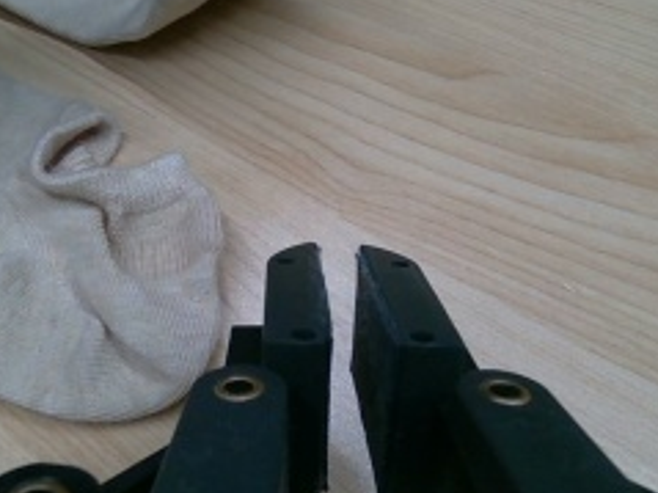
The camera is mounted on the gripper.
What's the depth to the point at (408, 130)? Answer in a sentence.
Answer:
From the look of it, the point at (408, 130) is 18.2 cm from the camera.
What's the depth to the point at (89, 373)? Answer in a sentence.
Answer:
From the look of it, the point at (89, 373) is 12.4 cm from the camera.
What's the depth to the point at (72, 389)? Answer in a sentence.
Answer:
From the look of it, the point at (72, 389) is 12.2 cm from the camera.
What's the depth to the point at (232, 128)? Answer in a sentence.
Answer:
From the look of it, the point at (232, 128) is 17.9 cm from the camera.
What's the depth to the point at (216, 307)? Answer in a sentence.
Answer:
From the look of it, the point at (216, 307) is 13.8 cm from the camera.
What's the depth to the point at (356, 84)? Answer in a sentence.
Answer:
From the look of it, the point at (356, 84) is 19.6 cm from the camera.
